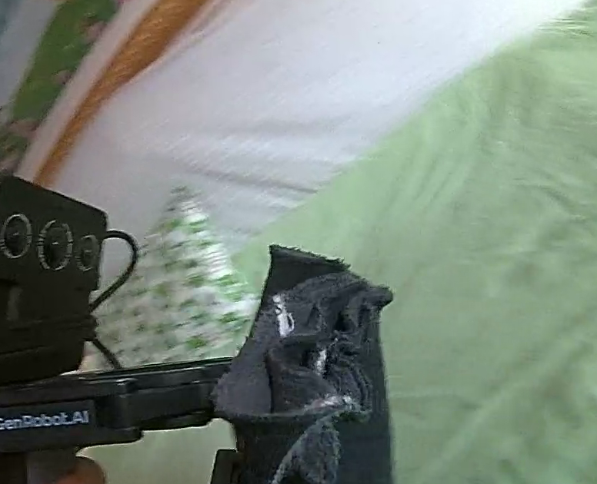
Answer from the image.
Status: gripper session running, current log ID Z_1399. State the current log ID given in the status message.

Z_1399

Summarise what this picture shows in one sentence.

A black gripper device is beside a crumpled dark grey piece of fabric, over light green and white cloth.

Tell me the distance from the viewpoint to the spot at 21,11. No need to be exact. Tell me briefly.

Approximately 32 inches.

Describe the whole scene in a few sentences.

A black gripper device with a cable and round lens-like circles reaches in from the left, next to a bunched dark grey fabric item with frayed edges. Behind them are plain light green and white fabrics and a white item with a green pattern. Strips of orange-brown and patterned green material show in the upper left corner.

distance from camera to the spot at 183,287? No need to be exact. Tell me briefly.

Estimated at 27 inches.

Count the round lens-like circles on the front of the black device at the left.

Three

